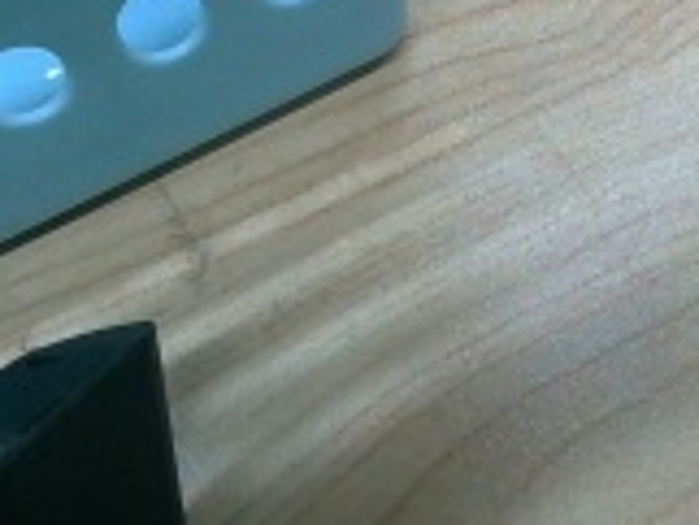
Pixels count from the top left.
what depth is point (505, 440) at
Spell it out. Four inches
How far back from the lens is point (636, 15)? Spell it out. Five inches
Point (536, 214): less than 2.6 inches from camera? No
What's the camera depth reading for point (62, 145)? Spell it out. Five inches
